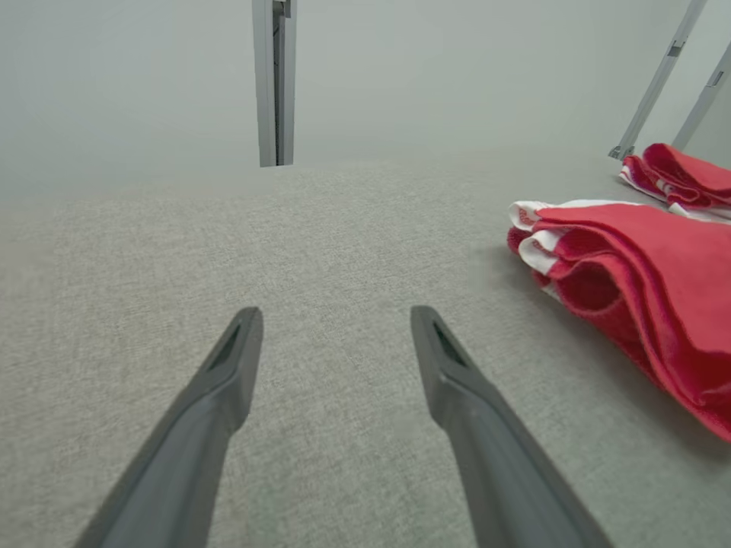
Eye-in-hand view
how far apart point (553, 165) and point (660, 215)
(A) 47 centimeters (B) 17 centimeters (C) 28 centimeters (D) 10 centimeters
C
Point (246, 278) or point (553, 165), farther from camera?
(A) point (246, 278) (B) point (553, 165)
B
How far does point (633, 367) lie from the point of view of this shot?
(A) 20 centimeters (B) 11 centimeters
A
Is point (4, 26) more in the foreground than point (660, 215)?
(A) Yes (B) No
B
Need depth of point (477, 33) from the camera.
(A) 221 centimeters (B) 408 centimeters (C) 65 centimeters (D) 120 centimeters
C
i need the depth for point (417, 165)
(A) 39 centimeters (B) 79 centimeters (C) 20 centimeters
A
